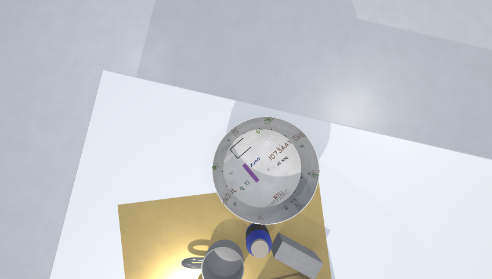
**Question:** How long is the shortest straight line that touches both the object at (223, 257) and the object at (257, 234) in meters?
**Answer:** 0.02

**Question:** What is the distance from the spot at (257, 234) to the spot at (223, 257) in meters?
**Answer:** 0.13

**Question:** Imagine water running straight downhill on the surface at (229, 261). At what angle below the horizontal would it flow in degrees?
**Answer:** 0

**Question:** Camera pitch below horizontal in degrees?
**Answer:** 87

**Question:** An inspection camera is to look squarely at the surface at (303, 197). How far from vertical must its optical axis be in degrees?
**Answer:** 86

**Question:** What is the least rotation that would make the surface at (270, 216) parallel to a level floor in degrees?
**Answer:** 85

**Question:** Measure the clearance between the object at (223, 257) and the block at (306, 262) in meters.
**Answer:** 0.06

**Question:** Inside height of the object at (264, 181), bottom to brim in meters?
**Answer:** 0.11

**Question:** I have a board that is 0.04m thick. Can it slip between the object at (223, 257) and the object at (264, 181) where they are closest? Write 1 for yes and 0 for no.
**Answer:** 1

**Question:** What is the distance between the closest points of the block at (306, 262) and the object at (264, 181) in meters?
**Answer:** 0.04

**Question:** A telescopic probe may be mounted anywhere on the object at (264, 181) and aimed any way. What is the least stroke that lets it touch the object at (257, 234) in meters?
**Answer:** 0.02

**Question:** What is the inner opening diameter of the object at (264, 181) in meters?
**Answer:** 0.18

